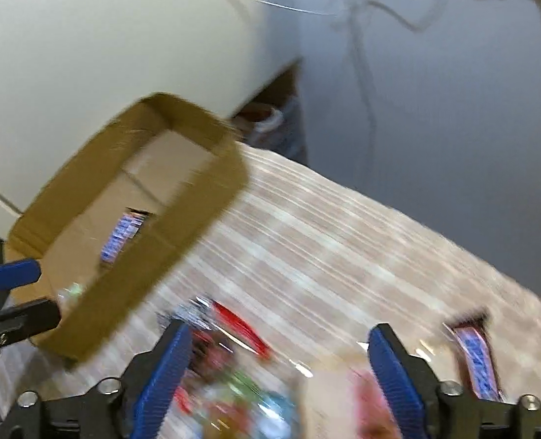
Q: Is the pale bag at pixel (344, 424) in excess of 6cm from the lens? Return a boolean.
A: True
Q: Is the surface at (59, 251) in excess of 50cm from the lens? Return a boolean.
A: False
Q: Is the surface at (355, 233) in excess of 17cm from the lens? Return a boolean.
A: True
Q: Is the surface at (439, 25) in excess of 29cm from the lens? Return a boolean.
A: True
